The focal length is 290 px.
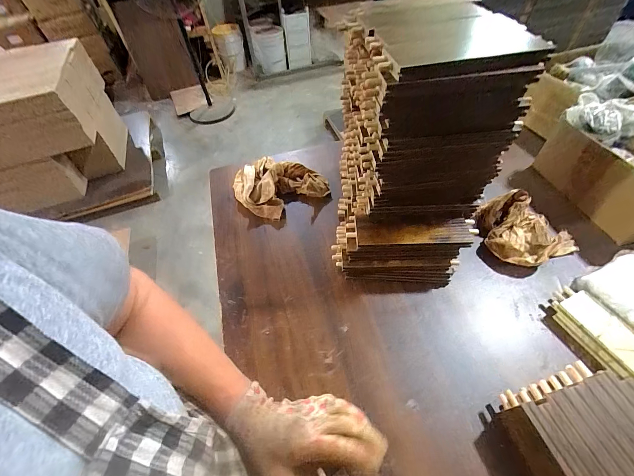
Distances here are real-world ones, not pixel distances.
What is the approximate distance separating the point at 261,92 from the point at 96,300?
240.5 centimetres

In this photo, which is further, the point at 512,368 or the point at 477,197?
the point at 477,197

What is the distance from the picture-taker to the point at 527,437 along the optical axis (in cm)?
32.0

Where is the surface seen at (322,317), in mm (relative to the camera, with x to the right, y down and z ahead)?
(9, 130, 470)

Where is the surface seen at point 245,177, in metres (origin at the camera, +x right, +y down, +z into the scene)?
(-0.159, -0.134, 0.639)

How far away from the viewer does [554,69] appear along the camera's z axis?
0.662 meters

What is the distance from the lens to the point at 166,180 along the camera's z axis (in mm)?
1891

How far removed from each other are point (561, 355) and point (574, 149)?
0.388 meters

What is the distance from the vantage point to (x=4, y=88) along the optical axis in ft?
3.561

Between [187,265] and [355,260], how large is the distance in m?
1.348

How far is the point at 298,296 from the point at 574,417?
37.5 cm

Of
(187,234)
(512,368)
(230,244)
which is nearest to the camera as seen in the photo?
(512,368)

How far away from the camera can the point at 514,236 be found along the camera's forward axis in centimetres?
50.7

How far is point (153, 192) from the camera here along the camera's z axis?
187.8 centimetres

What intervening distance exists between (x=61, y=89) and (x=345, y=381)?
201.8 cm

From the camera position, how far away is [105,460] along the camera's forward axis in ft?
0.511

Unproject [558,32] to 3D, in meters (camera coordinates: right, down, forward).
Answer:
(0.911, -0.777, 1.084)

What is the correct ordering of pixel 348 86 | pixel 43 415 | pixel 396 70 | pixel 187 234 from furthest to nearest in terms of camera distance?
pixel 187 234 > pixel 348 86 > pixel 396 70 > pixel 43 415

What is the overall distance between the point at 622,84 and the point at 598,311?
49.7 cm

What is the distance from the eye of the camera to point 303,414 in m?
0.331

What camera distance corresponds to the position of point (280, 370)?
1.398 ft

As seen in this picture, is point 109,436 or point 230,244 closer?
point 109,436

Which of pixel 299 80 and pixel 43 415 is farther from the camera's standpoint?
pixel 299 80
